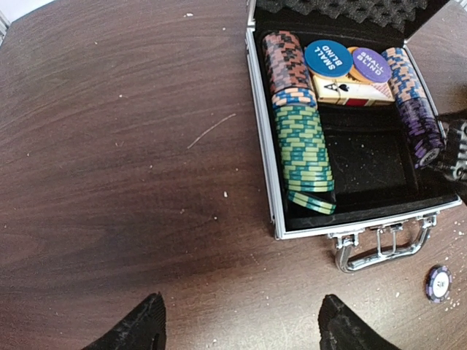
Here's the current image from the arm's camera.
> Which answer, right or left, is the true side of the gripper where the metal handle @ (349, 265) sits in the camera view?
right
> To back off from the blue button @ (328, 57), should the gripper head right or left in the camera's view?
left
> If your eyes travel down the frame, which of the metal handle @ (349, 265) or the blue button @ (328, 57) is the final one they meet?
the metal handle
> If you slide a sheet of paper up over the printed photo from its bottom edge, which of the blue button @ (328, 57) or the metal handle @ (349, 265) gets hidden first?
the metal handle
